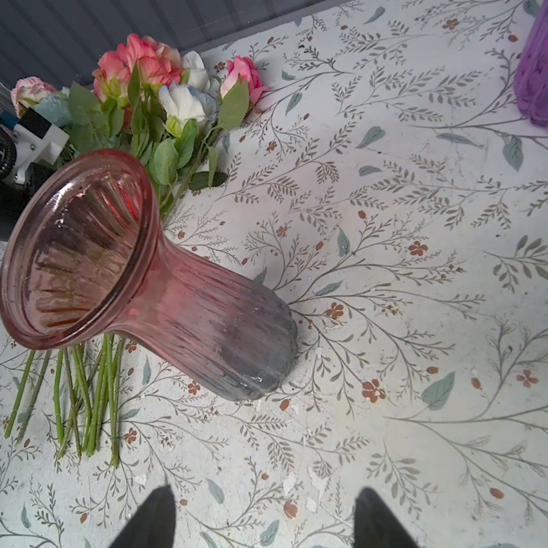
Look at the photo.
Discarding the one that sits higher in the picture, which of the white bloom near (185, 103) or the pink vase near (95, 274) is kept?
The pink vase
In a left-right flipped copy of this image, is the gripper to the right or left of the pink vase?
Left
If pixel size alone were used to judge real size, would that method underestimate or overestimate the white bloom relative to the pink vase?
Underestimate
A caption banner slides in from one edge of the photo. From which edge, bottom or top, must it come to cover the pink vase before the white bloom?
Bottom
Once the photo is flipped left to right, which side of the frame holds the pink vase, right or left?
Right
